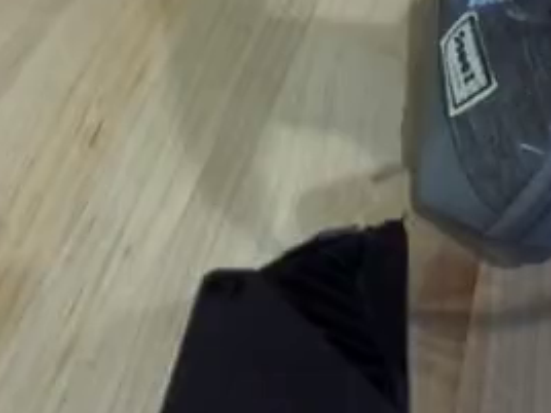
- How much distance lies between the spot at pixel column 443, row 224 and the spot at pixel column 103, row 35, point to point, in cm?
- 15.2 cm
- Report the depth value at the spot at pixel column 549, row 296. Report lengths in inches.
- 10.1 in
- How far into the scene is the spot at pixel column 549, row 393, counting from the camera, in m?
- 0.239 m
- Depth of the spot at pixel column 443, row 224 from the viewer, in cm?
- 27.1 cm
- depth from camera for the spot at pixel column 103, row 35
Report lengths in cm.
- 30.9 cm
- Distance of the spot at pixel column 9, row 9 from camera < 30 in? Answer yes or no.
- yes
